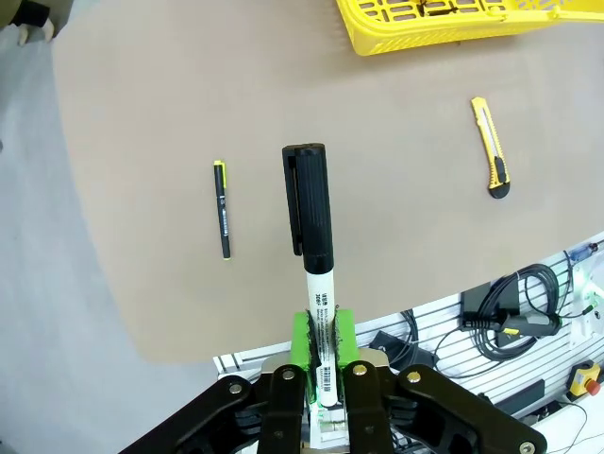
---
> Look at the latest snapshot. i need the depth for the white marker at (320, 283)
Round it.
13 cm
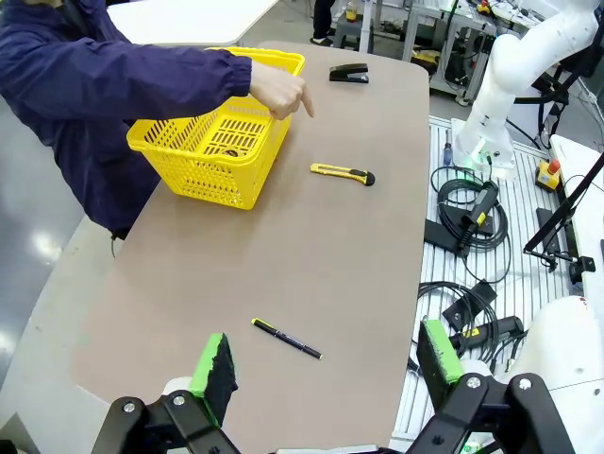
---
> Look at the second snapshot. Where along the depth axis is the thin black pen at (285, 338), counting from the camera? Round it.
55 cm
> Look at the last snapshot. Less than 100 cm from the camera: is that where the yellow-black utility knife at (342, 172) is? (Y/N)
Y
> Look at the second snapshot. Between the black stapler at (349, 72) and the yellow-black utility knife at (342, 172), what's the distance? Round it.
39 cm
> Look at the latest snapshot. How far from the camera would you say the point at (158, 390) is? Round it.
51 cm
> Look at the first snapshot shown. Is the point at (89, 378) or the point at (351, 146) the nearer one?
the point at (351, 146)
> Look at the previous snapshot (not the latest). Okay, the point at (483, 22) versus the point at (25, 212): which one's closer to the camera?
the point at (483, 22)
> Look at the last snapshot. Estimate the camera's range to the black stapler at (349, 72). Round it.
93 cm
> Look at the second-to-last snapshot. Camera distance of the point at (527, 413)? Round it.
68 cm
